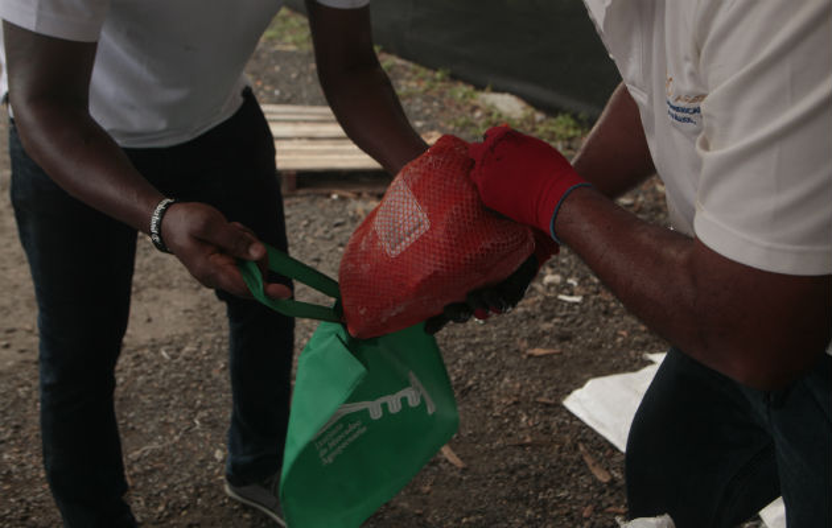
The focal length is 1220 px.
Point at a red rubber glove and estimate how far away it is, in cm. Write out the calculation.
Pixel: (522, 177)
Edges: (472, 143), (559, 205)
Size in the image = √((559 - 472)² + (205 - 143)²) = 107 px
Real size ≈ 13.6 cm
Distance from the camera = focal length · real size / size in the image = 1220 · 13.6 / 107 = 155.1 cm
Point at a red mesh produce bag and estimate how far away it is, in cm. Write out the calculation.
Pixel: (425, 244)
Edges: (346, 324), (478, 194)
Size in the image = √((478 - 346)² + (324 - 194)²) = 185 px
Real size ≈ 25.1 cm
Distance from the camera = focal length · real size / size in the image = 1220 · 25.1 / 185 = 165.5 cm
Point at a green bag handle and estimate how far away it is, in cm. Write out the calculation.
Pixel: (299, 276)
Edges: (241, 262), (340, 310)
Size in the image = √((340 - 241)² + (310 - 262)²) = 110 px
Real size ≈ 15.3 cm
Distance from the camera = focal length · real size / size in the image = 1220 · 15.3 / 110 = 169.7 cm
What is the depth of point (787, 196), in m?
1.293
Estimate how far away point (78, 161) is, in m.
1.701
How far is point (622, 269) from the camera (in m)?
1.439
